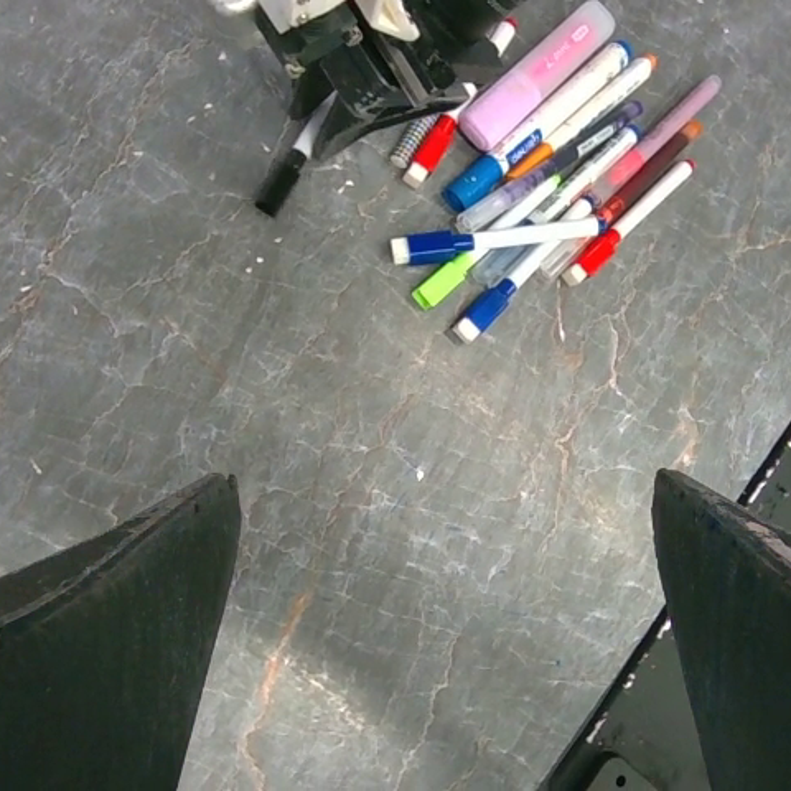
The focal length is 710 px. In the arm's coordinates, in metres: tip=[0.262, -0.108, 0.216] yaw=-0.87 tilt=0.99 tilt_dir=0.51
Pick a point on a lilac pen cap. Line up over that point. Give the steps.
Lilac pen cap: at (564, 50)
Where the gripper would land: (327, 468)
Error right in the image ≈ 0.124 m
Error up in the image ≈ 0.225 m
Image right, in the arm's axes = (cos(yaw), sin(yaw)) = (cos(-0.87), sin(-0.87)) = (0.645, -0.764)
Image up, in the arm's axes = (-sin(yaw), cos(yaw)) = (0.764, 0.645)
Move = error right * image right + error up * image up = 0.124 * (0.645, -0.764) + 0.225 * (0.764, 0.645) = (0.252, 0.050) m
New position = tip + move = (0.262, -0.108) + (0.252, 0.050) = (0.514, -0.058) m
Distance to move = sqrt(0.252^2 + 0.050^2) = 0.257 m
Lined up already (within 0.02 m)? 0.257 >= 0.02, so no
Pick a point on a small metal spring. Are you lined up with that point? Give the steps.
Small metal spring: at (407, 147)
Where the gripper would land: (327, 468)
Error right in the image ≈ 0.038 m
Error up in the image ≈ 0.161 m
Image right, in the arm's axes = (cos(yaw), sin(yaw)) = (cos(-0.87), sin(-0.87)) = (0.645, -0.764)
Image up, in the arm's axes = (-sin(yaw), cos(yaw)) = (0.764, 0.645)
Move = error right * image right + error up * image up = 0.038 * (0.645, -0.764) + 0.161 * (0.764, 0.645) = (0.148, 0.075) m
New position = tip + move = (0.262, -0.108) + (0.148, 0.075) = (0.410, -0.033) m
Distance to move = sqrt(0.148^2 + 0.075^2) = 0.166 m
Lined up (within 0.02 m)? 0.166 >= 0.02, so no
